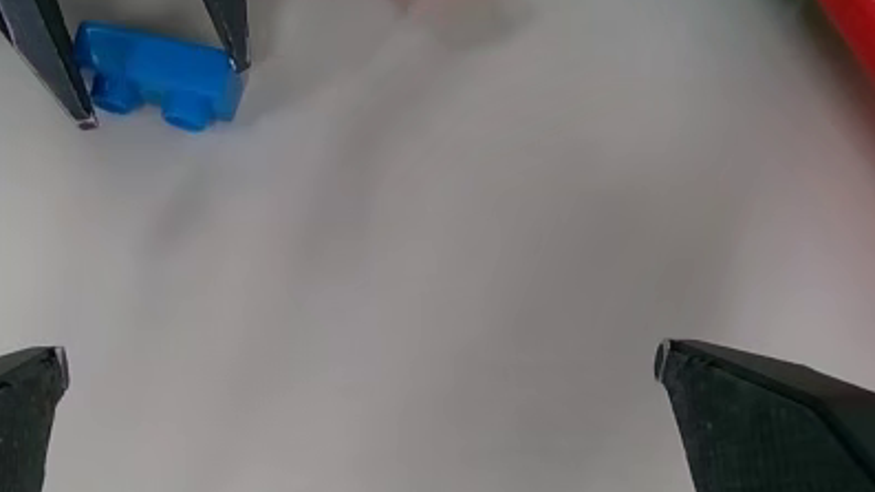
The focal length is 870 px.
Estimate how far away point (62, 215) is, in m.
0.18
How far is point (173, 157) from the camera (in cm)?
18.5
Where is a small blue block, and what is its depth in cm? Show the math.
Pixel: (139, 69)
Opposite edges: (75, 59), (238, 98)
Apparent span = sqrt((238 - 75)^2 + (98 - 59)^2) = 168 px
Physical span: about 3.4 cm
Depth = focal length * physical span / apparent span = 870 * 3.4 / 168 = 17.6 cm
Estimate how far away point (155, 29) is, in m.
0.20
